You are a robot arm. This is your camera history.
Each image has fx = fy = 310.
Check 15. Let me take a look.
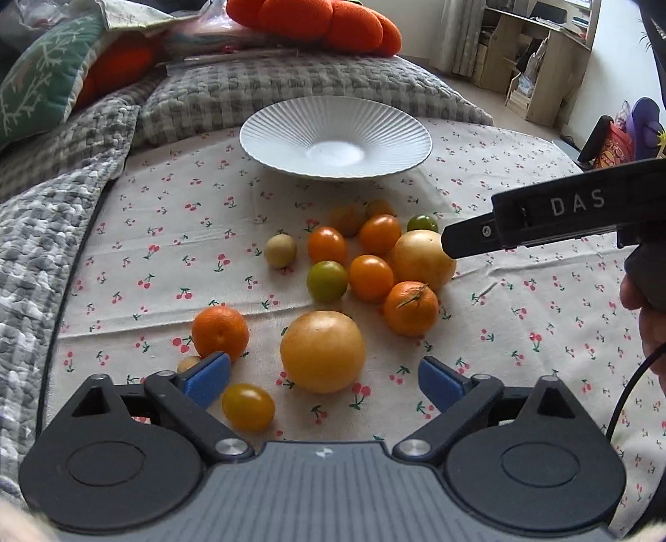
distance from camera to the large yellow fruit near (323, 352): 17.1cm.
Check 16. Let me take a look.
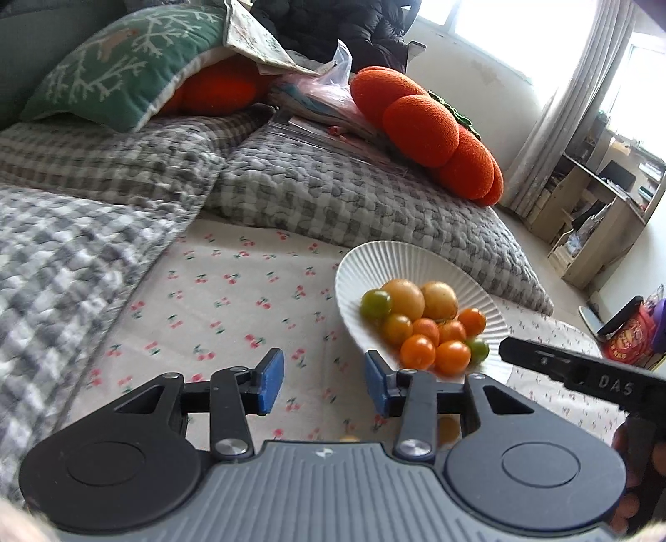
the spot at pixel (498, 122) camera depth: 181.0cm.
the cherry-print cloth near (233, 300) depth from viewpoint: 28.8cm.
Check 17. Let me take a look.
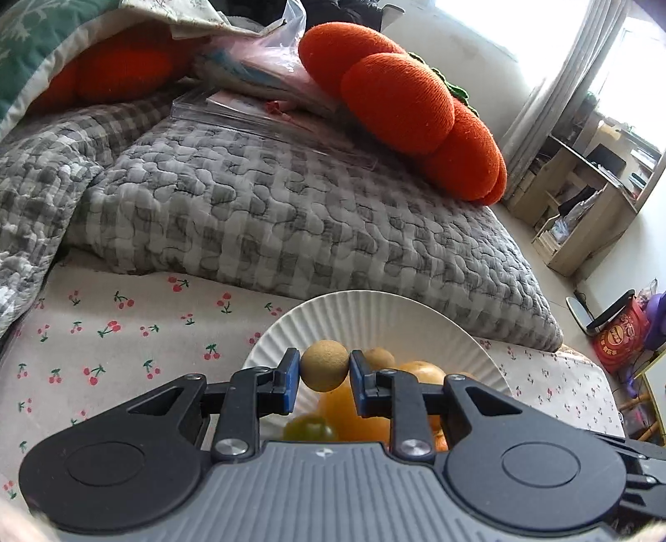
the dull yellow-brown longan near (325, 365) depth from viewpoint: 14.0cm.
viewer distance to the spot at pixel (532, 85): 148.7cm.
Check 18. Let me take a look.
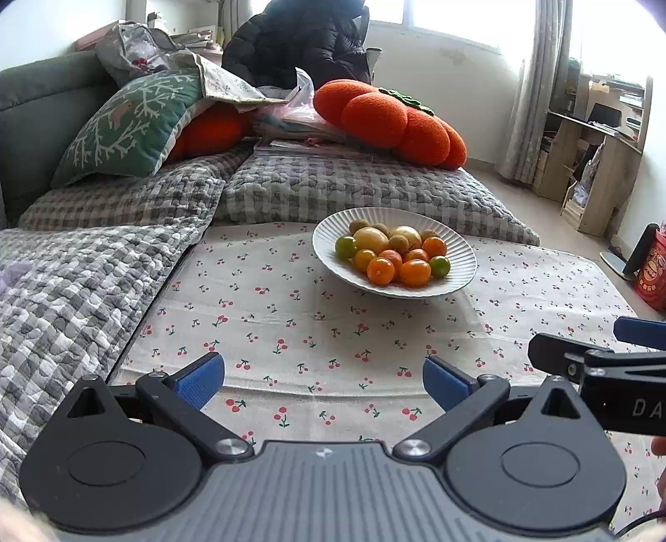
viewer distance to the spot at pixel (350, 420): 24.1cm.
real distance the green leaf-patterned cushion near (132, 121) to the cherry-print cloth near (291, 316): 46.6cm.
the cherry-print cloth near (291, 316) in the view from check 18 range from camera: 33.5cm.
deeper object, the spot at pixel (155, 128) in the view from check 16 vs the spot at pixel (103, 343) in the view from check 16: The spot at pixel (155, 128) in the view from check 16.
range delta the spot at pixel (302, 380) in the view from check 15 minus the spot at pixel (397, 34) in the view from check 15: -28.6cm.
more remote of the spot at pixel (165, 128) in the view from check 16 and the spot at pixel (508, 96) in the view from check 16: The spot at pixel (508, 96) in the view from check 16.
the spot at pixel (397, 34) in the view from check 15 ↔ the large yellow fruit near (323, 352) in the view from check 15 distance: 63.3cm.
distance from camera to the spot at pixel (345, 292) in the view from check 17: 22.2cm.
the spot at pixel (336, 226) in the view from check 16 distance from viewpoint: 38.4cm.
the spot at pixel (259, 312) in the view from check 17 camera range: 23.6cm.
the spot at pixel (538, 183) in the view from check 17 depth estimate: 174.3cm.
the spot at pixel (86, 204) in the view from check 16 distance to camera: 24.3cm.
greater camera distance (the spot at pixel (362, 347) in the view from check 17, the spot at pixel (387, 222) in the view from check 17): The spot at pixel (387, 222) in the view from check 17.
